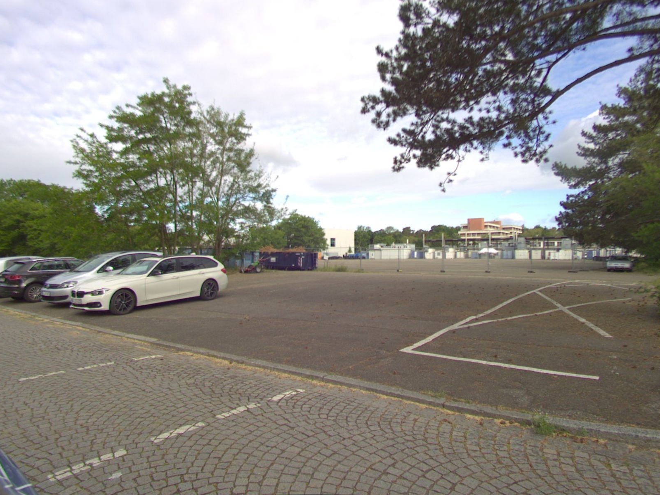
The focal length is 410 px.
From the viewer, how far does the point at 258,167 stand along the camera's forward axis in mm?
27943

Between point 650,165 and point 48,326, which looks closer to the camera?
point 48,326

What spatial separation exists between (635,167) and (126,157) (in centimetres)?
4056

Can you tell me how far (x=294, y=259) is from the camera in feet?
114

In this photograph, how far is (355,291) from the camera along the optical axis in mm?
14543

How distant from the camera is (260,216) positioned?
23.6 m

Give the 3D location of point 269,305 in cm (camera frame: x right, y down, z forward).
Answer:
(-174, 159, 1166)

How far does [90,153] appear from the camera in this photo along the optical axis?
20.3 metres

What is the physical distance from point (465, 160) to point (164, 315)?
9.28 m

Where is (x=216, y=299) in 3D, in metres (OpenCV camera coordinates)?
(-3.64, 1.63, 13.06)

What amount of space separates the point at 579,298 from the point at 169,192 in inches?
677

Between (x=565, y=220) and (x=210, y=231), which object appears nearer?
(x=210, y=231)

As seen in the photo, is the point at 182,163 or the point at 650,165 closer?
the point at 182,163

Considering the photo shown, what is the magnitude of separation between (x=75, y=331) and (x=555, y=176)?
4789cm

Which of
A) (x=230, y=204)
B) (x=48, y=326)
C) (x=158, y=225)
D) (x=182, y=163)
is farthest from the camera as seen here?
(x=230, y=204)

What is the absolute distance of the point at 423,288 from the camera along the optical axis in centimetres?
1480

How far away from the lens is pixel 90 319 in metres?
10.1

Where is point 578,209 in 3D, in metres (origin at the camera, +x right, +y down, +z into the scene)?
(23.23, -3.46, 39.31)

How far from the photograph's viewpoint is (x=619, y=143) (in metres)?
39.4

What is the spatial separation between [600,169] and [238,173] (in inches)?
1420

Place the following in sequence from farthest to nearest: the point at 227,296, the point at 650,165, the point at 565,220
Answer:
the point at 565,220, the point at 650,165, the point at 227,296

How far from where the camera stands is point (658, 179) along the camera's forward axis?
30866 millimetres

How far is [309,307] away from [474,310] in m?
4.17
